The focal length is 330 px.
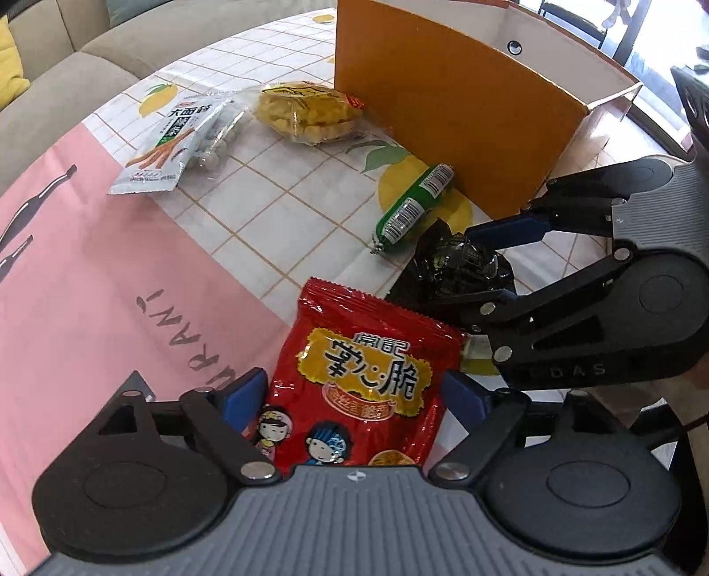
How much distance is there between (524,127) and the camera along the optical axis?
0.16m

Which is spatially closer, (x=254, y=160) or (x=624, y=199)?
(x=624, y=199)

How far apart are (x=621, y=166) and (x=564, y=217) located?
51mm

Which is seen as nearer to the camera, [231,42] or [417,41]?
[417,41]

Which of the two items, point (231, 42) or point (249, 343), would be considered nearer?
point (249, 343)

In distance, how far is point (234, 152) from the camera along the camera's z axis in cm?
24.2

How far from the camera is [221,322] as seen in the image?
17.8 cm

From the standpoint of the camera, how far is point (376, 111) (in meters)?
0.25

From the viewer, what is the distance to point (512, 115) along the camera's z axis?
0.530 feet

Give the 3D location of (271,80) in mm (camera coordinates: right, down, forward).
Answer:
(-92, -236, 300)

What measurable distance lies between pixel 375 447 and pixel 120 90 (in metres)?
0.55

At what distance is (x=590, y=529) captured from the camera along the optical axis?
0.114 feet

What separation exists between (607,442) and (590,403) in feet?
0.07

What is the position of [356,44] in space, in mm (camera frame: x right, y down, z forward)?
(1, -202, 211)

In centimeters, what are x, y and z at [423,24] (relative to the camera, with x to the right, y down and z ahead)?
(4.4, -17.6, 15.8)

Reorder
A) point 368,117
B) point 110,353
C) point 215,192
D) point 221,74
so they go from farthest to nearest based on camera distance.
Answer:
point 221,74 > point 368,117 > point 215,192 > point 110,353

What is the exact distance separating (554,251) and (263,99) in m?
0.26

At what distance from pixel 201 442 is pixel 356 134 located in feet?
0.84

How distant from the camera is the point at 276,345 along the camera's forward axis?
175mm

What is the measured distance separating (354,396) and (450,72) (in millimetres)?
201

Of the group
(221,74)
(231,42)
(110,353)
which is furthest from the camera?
(231,42)

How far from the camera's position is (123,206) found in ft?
0.69

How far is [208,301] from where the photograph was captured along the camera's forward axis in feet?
0.60
